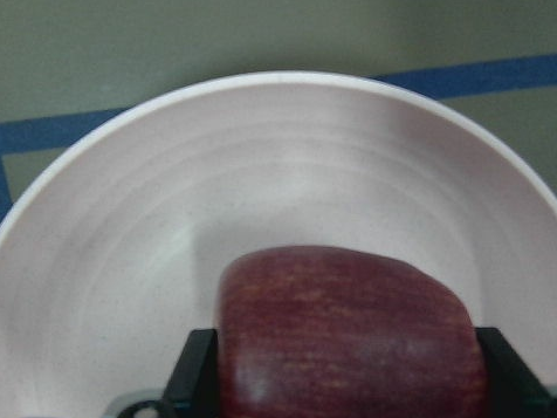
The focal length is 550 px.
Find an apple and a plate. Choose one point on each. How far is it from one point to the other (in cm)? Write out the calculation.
Apple: pixel (353, 375), depth: about 11.5 cm
Plate: pixel (101, 268), depth: about 17.5 cm
Offset in the image plane: about 7.7 cm
Depth offset = 17.5 - 11.5 = 6.0 cm
Total distance = sqrt(offset in the image plane^2 + depth offset^2) = sqrt(7.7^2 + 6.0^2) = 9.8 cm
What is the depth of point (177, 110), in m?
0.147
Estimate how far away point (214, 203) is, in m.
0.175
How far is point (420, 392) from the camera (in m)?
0.117
